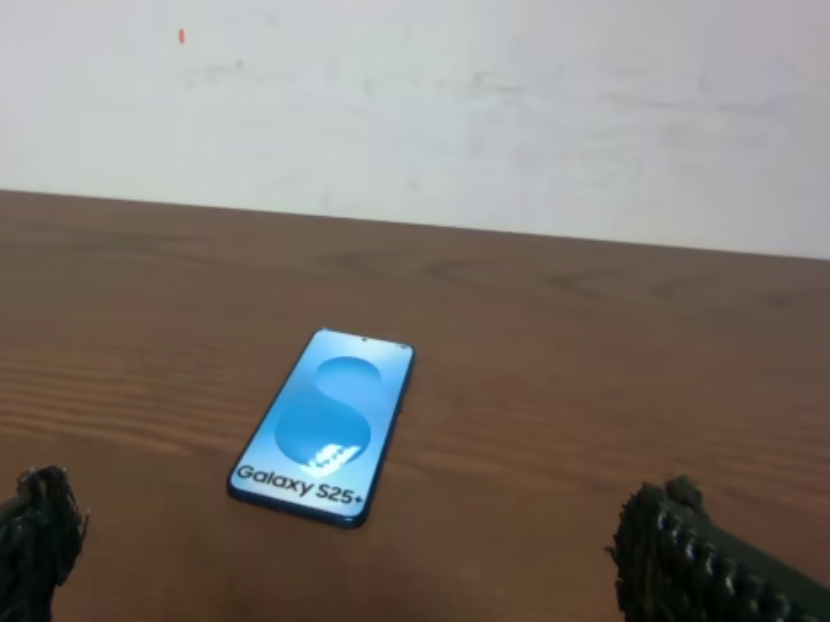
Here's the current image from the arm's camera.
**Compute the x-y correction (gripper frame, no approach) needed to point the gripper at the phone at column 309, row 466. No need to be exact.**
The gripper should go 2 centimeters to the left and 13 centimeters down.

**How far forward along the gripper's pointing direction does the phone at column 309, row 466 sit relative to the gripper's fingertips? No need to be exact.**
I'd say 17 centimeters.

